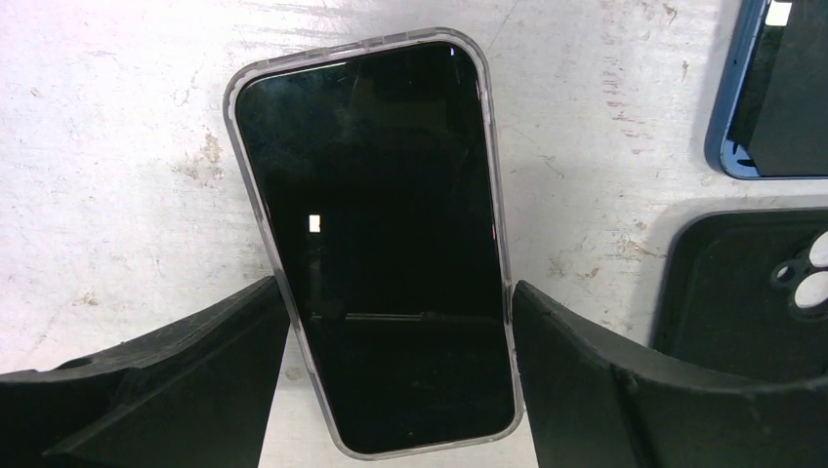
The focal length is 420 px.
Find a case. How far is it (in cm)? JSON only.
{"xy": [314, 58], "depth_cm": 11.6}
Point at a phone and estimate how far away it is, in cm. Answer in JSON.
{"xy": [360, 122], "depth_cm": 12.1}
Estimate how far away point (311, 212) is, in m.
0.13
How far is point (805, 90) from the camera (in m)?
0.12
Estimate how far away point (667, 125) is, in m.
0.13
